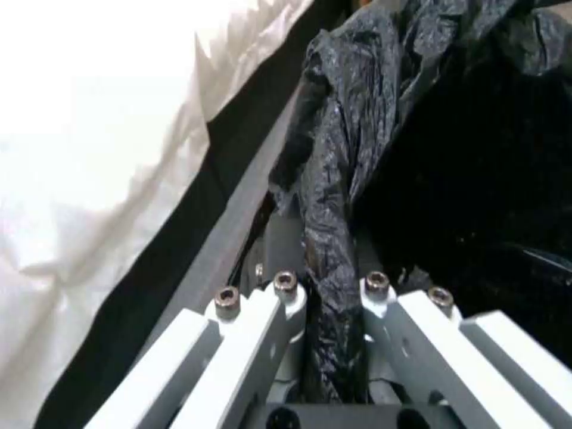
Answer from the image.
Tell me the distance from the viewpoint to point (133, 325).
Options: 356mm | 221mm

356mm

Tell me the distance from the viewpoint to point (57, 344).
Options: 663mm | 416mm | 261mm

261mm

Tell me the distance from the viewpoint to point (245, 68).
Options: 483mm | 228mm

483mm

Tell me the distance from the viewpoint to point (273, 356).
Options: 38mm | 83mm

83mm

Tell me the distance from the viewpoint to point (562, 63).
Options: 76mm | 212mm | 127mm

127mm

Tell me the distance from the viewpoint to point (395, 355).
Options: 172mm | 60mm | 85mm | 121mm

85mm

